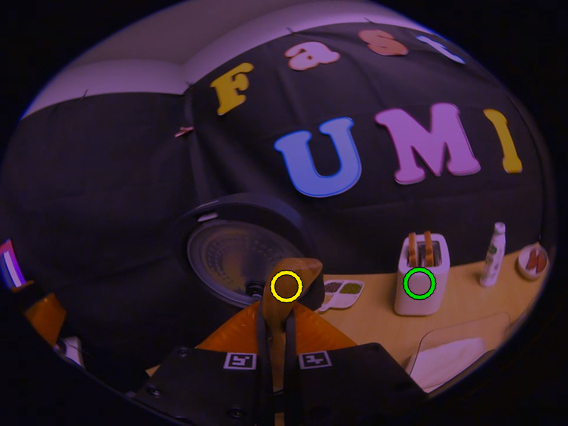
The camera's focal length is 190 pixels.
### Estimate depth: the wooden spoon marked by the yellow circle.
Around 4.0 in.

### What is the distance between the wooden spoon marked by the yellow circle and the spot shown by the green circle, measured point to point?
15.4 in or so.

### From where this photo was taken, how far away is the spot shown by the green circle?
Roughly 12.4 in from the viewpoint.

